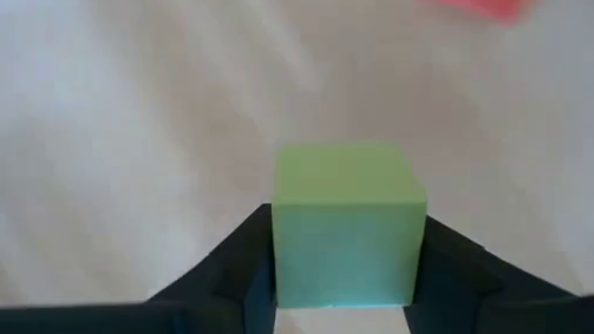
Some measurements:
(1) depth of point 591,253
Give it in centimetres. Tell me briefly.
Solution: Roughly 15.6 cm from the viewpoint.
(2) Tell me the distance from the camera to point 263,171. Give it in centimetres. Tell me briefly.
Solution: 20.5 cm or so.
(3) What's the distance to point 175,242 from the camera position? Give it in centimetres. Tell me briefly.
Solution: About 24.6 cm from the camera.
(4) Measure how far point 263,171 and point 287,133 are from each other. Give it in centimetres. Tell me briefly.
Solution: 2.6 cm or so.
(5) Does point 360,7 appear closer to the camera than point 287,133 in this picture? Answer yes or no.
Solution: Yes
(6) Which is more close to camera, point 317,11 or point 539,296? Tell me briefly.
Solution: Point 539,296, I think.
(7) What's the straight distance from point 360,7 over to point 539,296? Give it in centimetres. Tell me briefly.
Solution: It comes to 13.6 cm.
